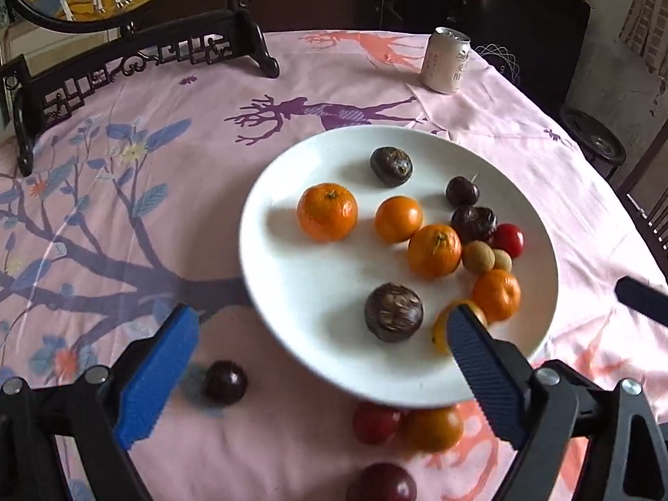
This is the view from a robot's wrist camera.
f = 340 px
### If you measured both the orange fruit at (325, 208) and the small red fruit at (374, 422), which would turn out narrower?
small red fruit

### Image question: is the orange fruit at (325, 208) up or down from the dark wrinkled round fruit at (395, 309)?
up

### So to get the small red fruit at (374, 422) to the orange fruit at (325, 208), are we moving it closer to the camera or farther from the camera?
farther

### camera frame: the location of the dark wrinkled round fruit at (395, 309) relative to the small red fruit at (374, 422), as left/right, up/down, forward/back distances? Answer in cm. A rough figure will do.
right: 2; up: 6; forward: 4

